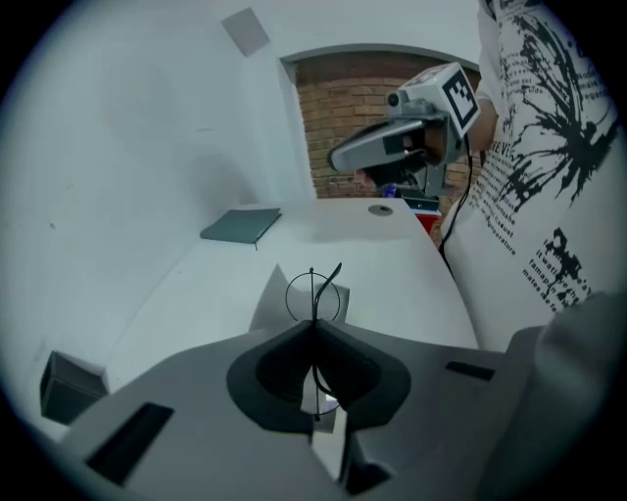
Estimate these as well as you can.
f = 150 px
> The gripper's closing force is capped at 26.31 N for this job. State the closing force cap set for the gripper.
The gripper's closing force is capped at 26.31 N.
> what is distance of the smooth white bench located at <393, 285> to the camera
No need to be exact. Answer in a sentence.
The range from the camera to the smooth white bench located at <393, 285> is 0.21 metres.
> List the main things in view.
Table, notebook, grippers, brick wall, printed shirt, dark box
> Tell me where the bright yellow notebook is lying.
The notebook is grey-green, not yellow; it's on the table.
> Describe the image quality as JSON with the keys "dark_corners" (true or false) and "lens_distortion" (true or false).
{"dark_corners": true, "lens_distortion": true}
